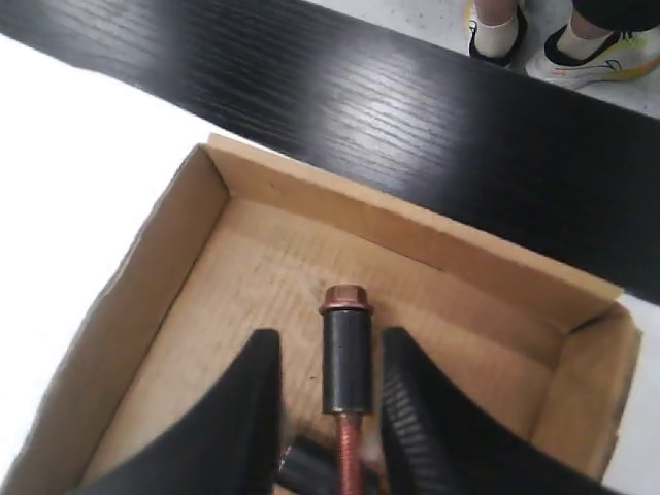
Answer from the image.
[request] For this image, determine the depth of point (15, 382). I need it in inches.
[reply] 8.7 inches
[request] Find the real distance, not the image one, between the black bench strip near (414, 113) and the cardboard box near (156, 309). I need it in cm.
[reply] 14.3 centimetres
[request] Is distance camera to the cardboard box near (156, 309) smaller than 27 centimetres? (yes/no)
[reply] Yes
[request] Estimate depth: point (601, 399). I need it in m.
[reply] 0.151 metres
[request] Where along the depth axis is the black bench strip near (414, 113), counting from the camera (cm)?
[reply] 23.5 centimetres
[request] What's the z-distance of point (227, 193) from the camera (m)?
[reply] 0.225 metres
